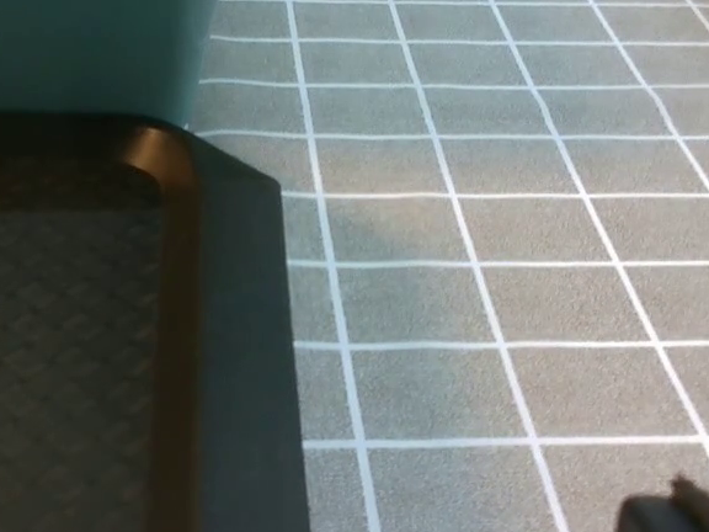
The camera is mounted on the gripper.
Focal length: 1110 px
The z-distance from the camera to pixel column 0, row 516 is 28 cm.
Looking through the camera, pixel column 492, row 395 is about 34 cm away.
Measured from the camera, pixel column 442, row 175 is 43 cm away.
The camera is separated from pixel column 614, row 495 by 31 cm.
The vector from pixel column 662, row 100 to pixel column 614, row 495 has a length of 23 cm.
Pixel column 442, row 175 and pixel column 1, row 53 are 17 cm apart.
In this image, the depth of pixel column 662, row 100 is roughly 49 cm.
